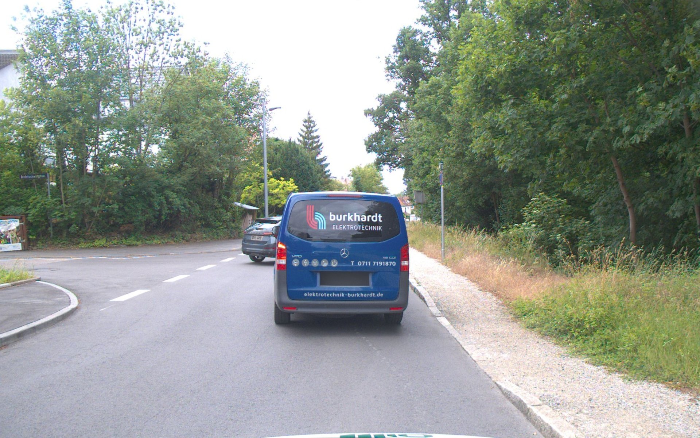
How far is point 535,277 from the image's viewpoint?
11.8 meters

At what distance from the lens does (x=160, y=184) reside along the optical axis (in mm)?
27142

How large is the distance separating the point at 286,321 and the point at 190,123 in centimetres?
2384

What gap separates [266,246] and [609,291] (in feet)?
39.3

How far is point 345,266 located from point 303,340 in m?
1.05

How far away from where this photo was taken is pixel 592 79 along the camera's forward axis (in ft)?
44.7

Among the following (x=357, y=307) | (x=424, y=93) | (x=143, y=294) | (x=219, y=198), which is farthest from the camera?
(x=219, y=198)

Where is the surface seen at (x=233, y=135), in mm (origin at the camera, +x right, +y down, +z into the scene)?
(-6334, -3951, 30496)

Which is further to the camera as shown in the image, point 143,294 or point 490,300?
point 143,294

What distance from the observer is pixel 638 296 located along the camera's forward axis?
7.07 metres

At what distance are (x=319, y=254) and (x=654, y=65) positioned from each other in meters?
8.31

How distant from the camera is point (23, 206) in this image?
2434 cm

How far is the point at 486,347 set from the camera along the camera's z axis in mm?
7045

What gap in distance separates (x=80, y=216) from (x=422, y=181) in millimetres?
21074

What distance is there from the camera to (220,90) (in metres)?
30.6

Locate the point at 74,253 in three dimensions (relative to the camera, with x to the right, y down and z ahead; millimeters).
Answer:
(-11207, 1423, 23458)

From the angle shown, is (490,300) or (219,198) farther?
(219,198)

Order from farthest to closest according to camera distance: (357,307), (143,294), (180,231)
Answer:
(180,231)
(143,294)
(357,307)

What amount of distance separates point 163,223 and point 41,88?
7.92m

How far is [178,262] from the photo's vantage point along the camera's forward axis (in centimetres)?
1900

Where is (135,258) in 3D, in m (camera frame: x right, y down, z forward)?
(-8.01, 1.48, 21.38)

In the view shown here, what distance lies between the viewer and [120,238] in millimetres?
26080
